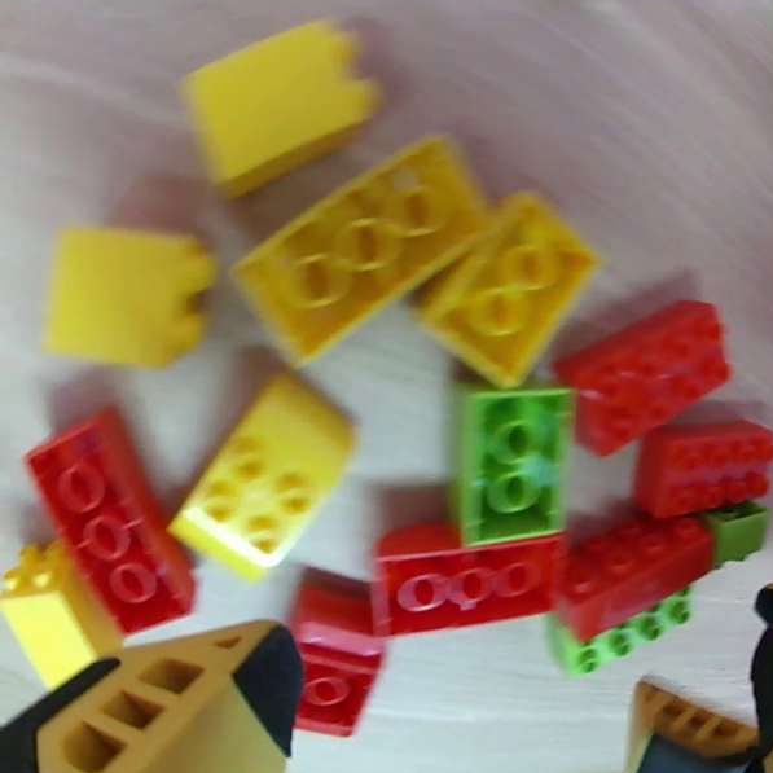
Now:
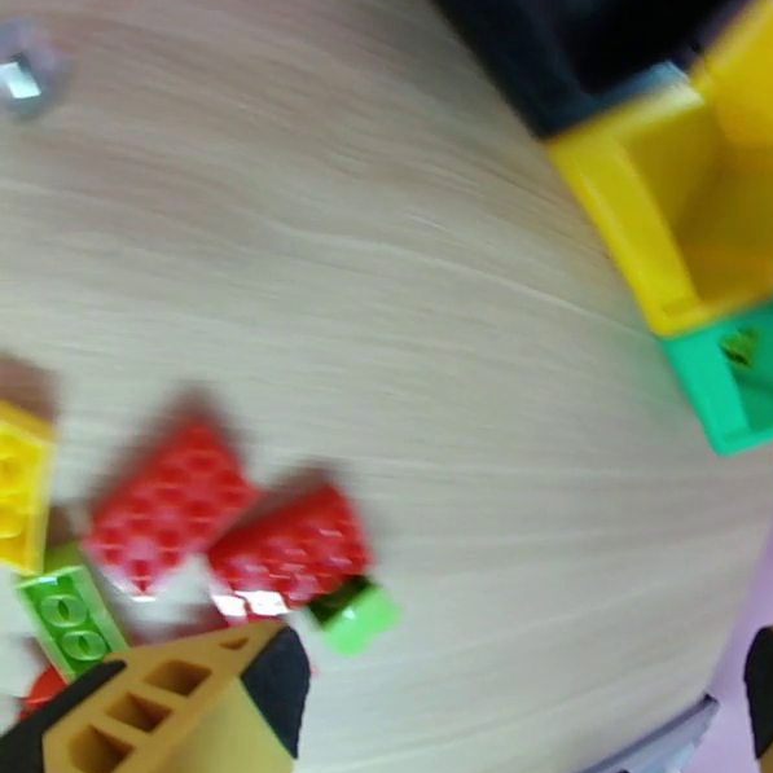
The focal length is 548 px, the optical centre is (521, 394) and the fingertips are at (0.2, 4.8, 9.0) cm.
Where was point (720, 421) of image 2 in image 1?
out of view
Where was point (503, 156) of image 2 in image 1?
out of view
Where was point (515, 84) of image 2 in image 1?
out of view
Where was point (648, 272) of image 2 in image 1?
out of view
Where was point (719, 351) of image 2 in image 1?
out of view
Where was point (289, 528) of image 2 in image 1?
[721, 436]
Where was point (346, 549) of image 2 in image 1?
[749, 471]
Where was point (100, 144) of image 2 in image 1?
[641, 47]
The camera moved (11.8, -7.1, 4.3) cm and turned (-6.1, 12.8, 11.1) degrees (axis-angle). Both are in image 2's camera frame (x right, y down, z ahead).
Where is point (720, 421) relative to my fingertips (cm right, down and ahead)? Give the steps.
In image 1: out of view, so can't triangulate
Estimated depth ≈ 32.6 cm
Right of the camera ≈ 12.5 cm
Down from the camera ≈ 1.7 cm
From the fingertips = (right, down, depth) - fingertips = (12.5, 1.7, 32.6) - (0.2, 4.8, 9.0) = (12.3, -3.1, 23.6) cm
Is that point where the fingertips would close? no
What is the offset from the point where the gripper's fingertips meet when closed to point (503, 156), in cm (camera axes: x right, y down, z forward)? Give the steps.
In image 1: out of view, so can't triangulate
Estimated depth ≈ 22.2 cm
Right of the camera ≈ -0.8 cm
Down from the camera ≈ -10.4 cm
From the fingertips = (right, down, depth) - fingertips = (-0.8, -10.4, 22.2) - (0.2, 4.8, 9.0) = (-1.0, -15.2, 13.2) cm
Is that point where the fingertips would close? no
